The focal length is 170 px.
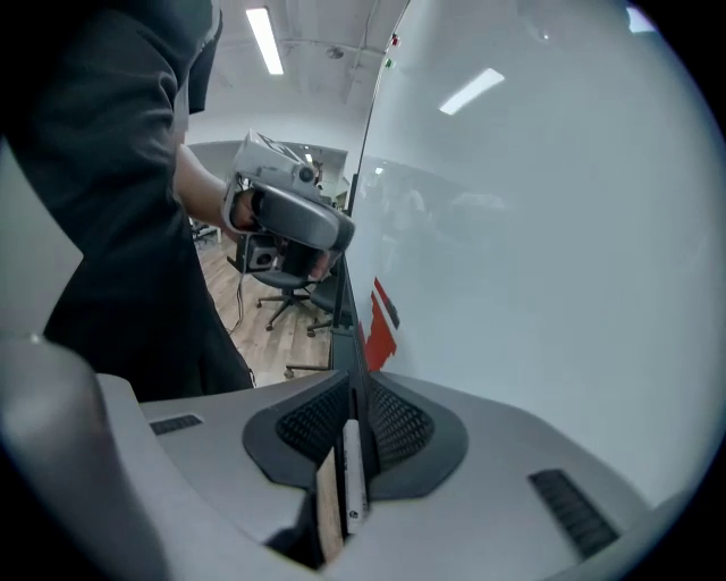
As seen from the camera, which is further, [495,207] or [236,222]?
[236,222]

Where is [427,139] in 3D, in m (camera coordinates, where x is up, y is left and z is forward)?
(0.136, -0.058, 0.123)

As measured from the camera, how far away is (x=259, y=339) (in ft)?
3.99

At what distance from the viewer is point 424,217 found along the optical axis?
125 millimetres

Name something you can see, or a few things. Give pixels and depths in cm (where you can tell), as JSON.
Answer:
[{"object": "whiteboard", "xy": [534, 227]}, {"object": "marker", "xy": [351, 474]}, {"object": "tray", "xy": [345, 351], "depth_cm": 25.2}, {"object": "red block", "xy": [381, 323], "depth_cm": 18.8}]

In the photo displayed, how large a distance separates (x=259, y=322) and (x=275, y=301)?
258 millimetres

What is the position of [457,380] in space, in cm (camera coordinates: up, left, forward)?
(-4.8, -4.8, 7.6)

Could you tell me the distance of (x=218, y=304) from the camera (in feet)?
4.69

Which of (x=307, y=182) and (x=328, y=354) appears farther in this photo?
(x=328, y=354)

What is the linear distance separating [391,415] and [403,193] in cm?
19.5

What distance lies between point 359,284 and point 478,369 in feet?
0.93

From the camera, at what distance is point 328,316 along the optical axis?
1.58 m

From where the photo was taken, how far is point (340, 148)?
277.2 centimetres

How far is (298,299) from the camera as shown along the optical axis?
1577 millimetres

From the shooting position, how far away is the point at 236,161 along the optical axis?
0.12m

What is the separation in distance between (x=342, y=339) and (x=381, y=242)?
0.16 m

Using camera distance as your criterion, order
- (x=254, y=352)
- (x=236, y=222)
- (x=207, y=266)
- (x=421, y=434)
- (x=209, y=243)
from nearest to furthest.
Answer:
(x=421, y=434)
(x=236, y=222)
(x=254, y=352)
(x=207, y=266)
(x=209, y=243)

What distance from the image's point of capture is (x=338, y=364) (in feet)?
0.75
